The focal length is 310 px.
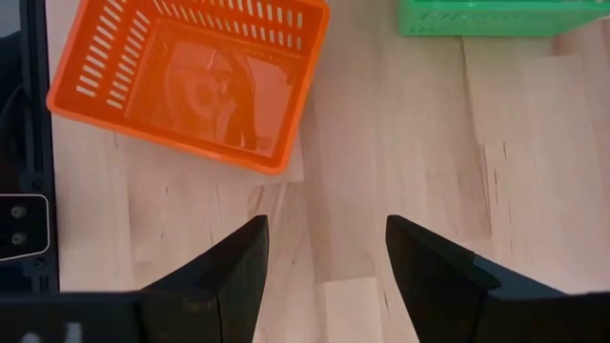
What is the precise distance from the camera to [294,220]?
0.765 feet

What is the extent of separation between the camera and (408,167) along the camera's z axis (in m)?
0.236

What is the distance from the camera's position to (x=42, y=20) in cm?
24.3

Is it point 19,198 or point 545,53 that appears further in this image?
point 545,53

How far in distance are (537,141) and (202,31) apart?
273 millimetres

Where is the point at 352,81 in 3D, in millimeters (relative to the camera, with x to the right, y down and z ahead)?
(37, -72, 242)

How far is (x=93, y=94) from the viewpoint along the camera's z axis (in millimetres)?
207

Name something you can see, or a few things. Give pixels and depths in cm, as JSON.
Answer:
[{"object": "orange basket", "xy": [191, 86], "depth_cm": 23.9}]

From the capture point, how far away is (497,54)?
0.797ft

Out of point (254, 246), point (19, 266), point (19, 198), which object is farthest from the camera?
point (19, 266)

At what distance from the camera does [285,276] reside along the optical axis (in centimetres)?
23.0

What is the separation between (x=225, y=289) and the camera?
6.1 centimetres

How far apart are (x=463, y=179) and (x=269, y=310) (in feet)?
0.575

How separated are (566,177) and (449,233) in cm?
10.1

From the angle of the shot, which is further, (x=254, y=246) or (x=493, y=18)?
(x=493, y=18)

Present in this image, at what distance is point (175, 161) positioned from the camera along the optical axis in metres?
0.236

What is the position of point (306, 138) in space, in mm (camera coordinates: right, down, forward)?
(1, -27, 238)
